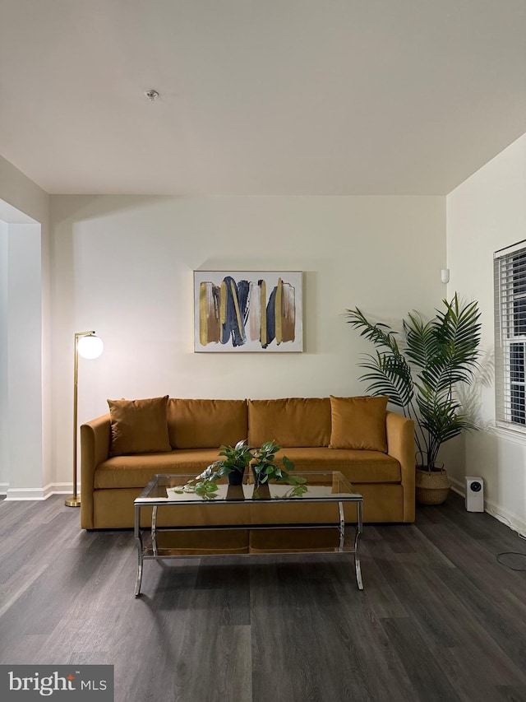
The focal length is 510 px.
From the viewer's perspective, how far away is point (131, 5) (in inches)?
85.2

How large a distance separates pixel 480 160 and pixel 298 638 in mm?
3560

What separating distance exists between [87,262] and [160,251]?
679 millimetres

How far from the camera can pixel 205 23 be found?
2285mm

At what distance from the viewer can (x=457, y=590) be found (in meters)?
2.70

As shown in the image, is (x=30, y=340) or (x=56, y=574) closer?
(x=56, y=574)

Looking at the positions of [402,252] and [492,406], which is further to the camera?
[402,252]

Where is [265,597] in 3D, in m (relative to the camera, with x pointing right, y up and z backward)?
(0.01, -1.26, -2.63)

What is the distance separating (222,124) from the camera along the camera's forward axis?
131 inches

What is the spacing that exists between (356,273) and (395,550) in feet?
8.30

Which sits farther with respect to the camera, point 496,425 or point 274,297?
point 274,297

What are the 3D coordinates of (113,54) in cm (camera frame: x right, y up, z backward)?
(-73, 145, -252)

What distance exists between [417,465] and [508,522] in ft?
3.33

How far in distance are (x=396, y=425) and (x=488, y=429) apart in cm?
79

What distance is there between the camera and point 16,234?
14.8ft

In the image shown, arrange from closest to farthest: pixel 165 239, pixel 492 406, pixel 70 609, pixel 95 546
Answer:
1. pixel 70 609
2. pixel 95 546
3. pixel 492 406
4. pixel 165 239

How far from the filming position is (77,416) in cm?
471

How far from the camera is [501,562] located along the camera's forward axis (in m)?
3.06

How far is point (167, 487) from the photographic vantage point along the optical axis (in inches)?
119

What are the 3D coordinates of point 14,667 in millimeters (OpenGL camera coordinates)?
(-976, -1242, -2020)

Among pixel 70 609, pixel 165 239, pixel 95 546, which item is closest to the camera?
pixel 70 609

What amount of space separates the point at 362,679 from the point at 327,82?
9.30 ft

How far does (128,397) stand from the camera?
4.75 metres
